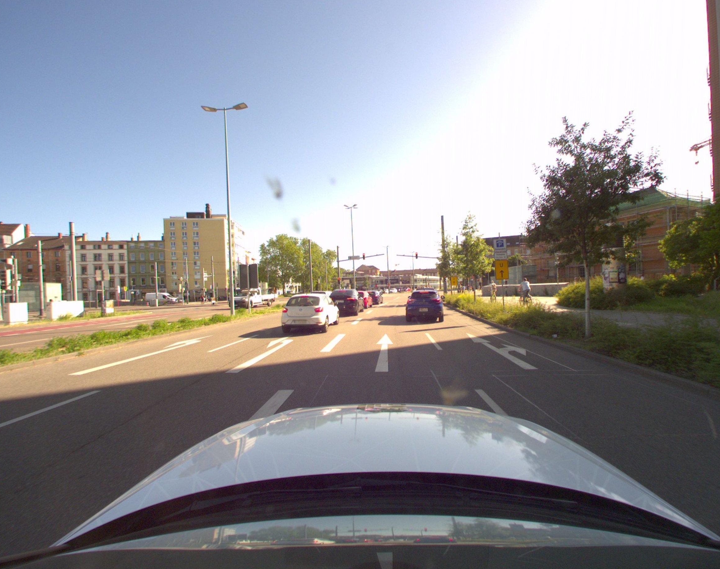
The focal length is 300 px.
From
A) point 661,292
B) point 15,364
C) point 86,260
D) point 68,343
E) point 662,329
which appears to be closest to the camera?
point 662,329

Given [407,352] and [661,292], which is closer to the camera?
[407,352]

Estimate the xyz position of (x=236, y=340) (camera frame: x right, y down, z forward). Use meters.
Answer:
(-3.91, 1.76, 9.77)

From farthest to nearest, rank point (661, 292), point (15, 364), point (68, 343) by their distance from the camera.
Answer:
point (661, 292)
point (68, 343)
point (15, 364)

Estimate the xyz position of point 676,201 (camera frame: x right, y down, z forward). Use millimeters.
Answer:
(38831, -10034, 34604)

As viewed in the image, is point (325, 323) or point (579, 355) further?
point (325, 323)

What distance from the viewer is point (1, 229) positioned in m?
84.8

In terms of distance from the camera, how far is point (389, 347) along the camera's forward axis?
791 cm

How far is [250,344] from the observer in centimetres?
907

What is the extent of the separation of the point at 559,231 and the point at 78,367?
439 inches

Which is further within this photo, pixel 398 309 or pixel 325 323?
pixel 398 309

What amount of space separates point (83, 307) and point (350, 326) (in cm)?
2103

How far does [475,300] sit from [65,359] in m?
18.6

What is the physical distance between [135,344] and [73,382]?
4351 mm

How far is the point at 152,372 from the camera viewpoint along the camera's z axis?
6019mm

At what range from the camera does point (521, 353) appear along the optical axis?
6.77 m

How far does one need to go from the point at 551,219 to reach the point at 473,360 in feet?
14.8

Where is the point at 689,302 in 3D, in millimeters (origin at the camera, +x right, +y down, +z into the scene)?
(14710, 793, 12474)

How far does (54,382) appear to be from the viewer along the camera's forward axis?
18.3 ft

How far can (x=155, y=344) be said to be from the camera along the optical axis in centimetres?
948

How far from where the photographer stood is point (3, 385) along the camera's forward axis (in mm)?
5447

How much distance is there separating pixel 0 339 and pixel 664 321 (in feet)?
70.4

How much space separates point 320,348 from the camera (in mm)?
8089
